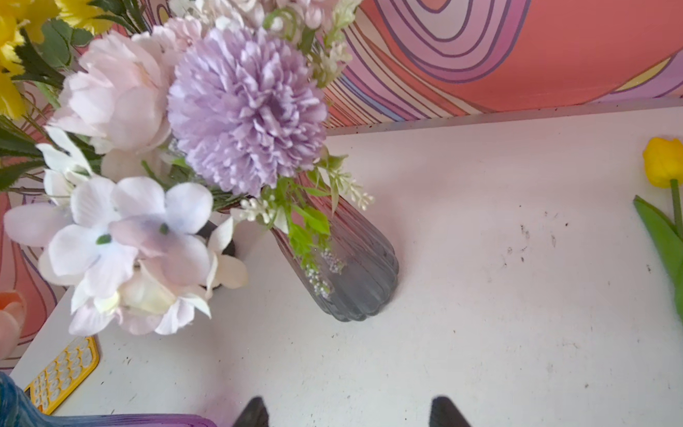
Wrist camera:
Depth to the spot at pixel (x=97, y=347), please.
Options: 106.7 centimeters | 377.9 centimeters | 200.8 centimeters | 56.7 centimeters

56.7 centimeters

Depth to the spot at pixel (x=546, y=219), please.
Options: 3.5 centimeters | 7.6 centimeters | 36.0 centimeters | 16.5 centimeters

36.0 centimeters

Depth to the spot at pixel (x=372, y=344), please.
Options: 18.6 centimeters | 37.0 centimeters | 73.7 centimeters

37.0 centimeters

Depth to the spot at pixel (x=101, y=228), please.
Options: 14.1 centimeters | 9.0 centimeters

14.1 centimeters

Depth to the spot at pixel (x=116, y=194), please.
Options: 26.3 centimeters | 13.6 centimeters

13.6 centimeters

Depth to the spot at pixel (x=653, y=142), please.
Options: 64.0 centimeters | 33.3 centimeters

33.3 centimeters

